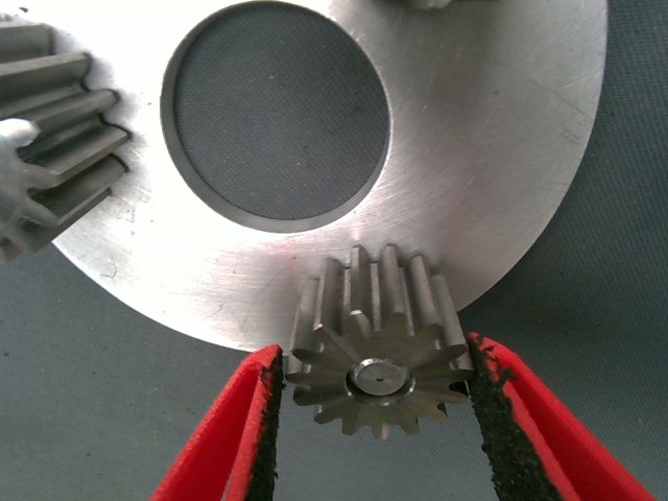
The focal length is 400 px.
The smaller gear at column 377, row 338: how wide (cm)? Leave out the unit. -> 3.9
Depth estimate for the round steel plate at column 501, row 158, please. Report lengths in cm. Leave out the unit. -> 9.1
